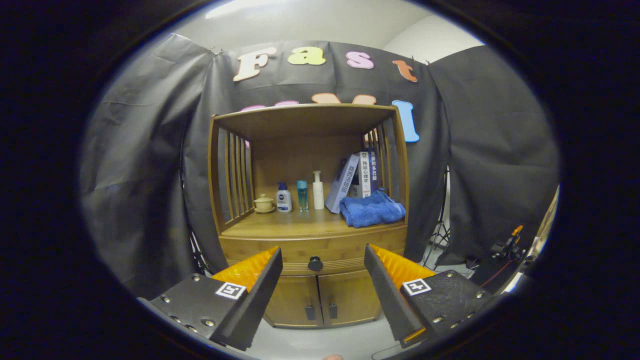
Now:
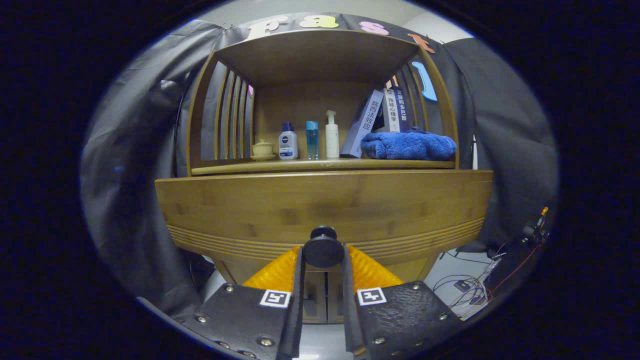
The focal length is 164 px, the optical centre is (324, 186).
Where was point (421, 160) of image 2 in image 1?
[377, 225]
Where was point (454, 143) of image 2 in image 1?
[404, 207]
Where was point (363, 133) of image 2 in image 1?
[341, 195]
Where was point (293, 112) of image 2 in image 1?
[285, 166]
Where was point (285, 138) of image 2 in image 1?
[281, 196]
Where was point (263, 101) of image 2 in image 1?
[259, 155]
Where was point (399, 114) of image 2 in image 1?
[370, 175]
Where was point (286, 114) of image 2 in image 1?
[279, 167]
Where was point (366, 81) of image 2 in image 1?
[347, 134]
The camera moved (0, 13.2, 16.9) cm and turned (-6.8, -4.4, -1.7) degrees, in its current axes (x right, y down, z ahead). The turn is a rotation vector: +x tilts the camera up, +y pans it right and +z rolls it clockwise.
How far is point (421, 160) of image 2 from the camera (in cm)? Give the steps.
Same point in image 1: (377, 225)
Lens distortion: too large to triangulate
Estimated depth ≈ 25.9 cm
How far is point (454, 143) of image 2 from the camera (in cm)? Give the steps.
Same point in image 1: (404, 207)
Lens distortion: too large to triangulate
Estimated depth ≈ 23.3 cm
